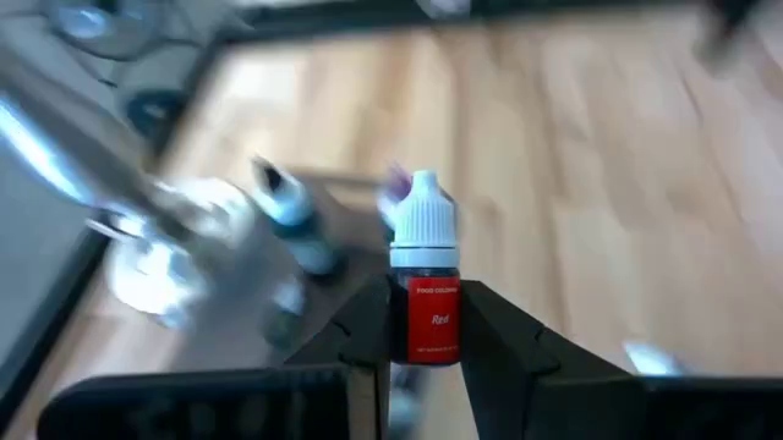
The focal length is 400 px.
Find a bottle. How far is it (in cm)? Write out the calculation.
Position in the image: (425, 252)
Edges: (392, 268), (456, 268)
Apparent size = 456 - 392 = 64 px
Real size ≈ 1.5 cm
Distance from the camera = focal length × real size / apparent size = 400 × 1.5 / 64 = 9.4 cm
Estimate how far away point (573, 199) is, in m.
0.356
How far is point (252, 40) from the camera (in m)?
0.595
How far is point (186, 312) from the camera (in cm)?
33.7
